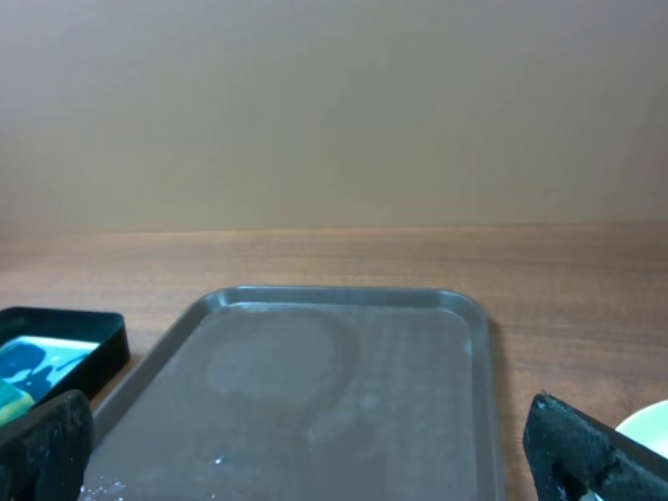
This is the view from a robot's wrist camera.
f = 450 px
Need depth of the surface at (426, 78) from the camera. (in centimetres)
54.8
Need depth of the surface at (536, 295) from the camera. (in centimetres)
45.5
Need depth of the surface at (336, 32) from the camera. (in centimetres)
54.8
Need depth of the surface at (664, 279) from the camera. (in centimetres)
45.5
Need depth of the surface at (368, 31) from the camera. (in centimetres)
53.8
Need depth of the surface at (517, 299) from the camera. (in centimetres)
45.3
